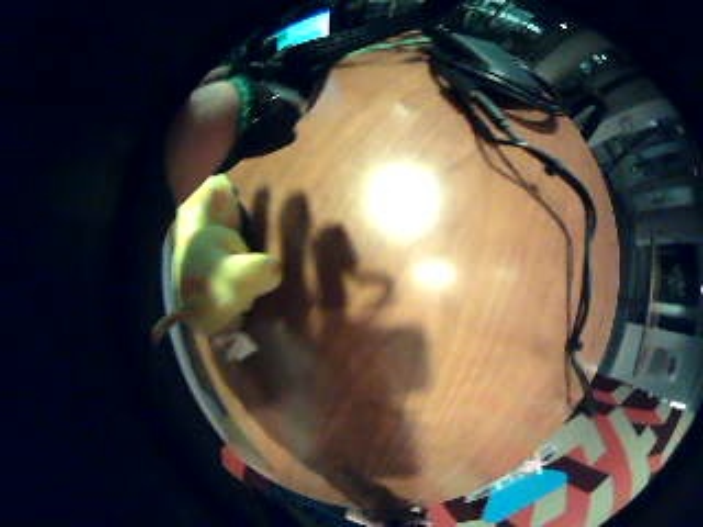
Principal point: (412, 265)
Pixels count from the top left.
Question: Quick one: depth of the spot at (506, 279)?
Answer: Approx. 9.8 cm.

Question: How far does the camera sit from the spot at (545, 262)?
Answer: Approx. 10.4 cm.

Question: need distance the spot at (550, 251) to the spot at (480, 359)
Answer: Approx. 9.0 cm.

